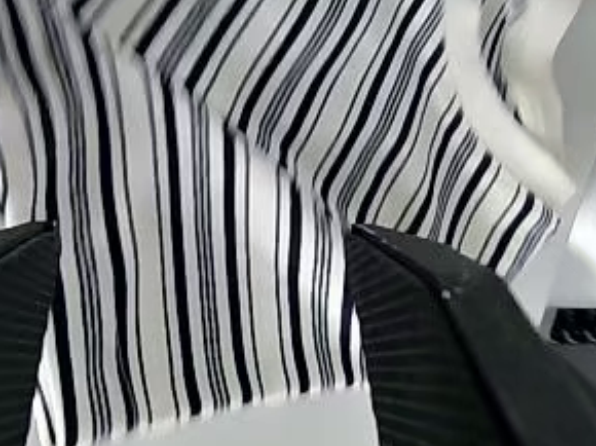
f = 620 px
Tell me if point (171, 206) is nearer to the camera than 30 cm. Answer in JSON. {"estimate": true}
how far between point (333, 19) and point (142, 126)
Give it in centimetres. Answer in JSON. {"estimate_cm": 9.0}
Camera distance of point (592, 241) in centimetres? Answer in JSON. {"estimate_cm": 32.6}
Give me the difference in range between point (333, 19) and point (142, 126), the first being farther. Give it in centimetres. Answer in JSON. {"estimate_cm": 4.9}
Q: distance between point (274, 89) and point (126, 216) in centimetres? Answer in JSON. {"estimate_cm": 7.0}
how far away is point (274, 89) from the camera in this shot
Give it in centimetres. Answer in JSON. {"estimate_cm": 21.2}
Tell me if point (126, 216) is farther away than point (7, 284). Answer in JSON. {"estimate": true}
